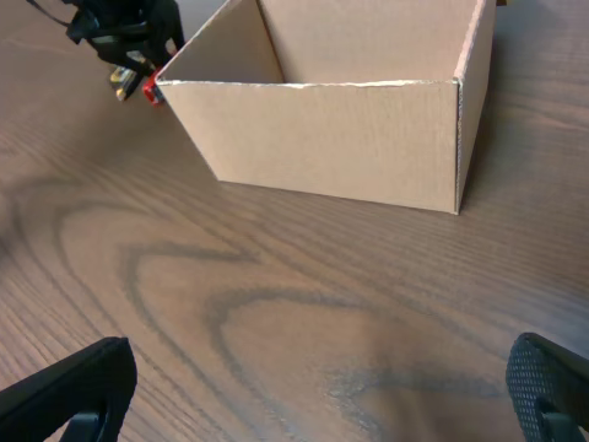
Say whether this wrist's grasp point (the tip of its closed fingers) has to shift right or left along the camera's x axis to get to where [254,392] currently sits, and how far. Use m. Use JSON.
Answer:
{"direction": "left", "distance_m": 0.027}

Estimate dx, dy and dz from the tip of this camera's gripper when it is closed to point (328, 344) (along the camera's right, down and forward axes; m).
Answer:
(0.014, 0.035, 0.128)

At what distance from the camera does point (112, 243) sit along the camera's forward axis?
1.073 feet

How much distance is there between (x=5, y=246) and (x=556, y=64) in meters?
0.496

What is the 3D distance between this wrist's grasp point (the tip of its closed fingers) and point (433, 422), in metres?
0.124

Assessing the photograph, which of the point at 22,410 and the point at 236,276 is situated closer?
the point at 22,410

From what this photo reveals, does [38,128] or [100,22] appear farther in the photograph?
[38,128]

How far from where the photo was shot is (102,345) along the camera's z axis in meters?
0.087

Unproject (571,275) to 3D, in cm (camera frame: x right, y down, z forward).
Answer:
(14.9, 2.9, 20.5)

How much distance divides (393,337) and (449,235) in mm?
74

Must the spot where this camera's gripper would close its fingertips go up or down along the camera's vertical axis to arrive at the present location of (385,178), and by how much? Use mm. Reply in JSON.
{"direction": "up", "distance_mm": 62}

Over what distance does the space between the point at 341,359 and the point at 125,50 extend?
353mm

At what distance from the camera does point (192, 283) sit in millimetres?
279

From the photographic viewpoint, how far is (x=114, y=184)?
14.83 inches

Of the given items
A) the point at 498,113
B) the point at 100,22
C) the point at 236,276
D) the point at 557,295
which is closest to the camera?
the point at 557,295

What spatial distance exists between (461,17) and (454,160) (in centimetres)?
12.0

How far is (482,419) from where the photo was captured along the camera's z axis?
7.01 inches

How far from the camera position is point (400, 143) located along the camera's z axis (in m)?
0.226

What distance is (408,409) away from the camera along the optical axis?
19.0 centimetres

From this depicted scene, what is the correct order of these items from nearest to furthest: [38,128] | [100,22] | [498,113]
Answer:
1. [498,113]
2. [100,22]
3. [38,128]

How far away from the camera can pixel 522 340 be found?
8.7 centimetres

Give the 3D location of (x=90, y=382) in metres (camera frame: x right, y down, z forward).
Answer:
(-0.041, 0.032, 0.082)

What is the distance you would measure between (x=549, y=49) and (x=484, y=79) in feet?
0.321

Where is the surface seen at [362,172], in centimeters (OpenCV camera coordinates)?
(4.5, -3.1, 25.7)

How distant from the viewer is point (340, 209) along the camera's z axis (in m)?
0.281

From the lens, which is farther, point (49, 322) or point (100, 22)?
point (100, 22)

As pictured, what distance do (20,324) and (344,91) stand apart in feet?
0.938
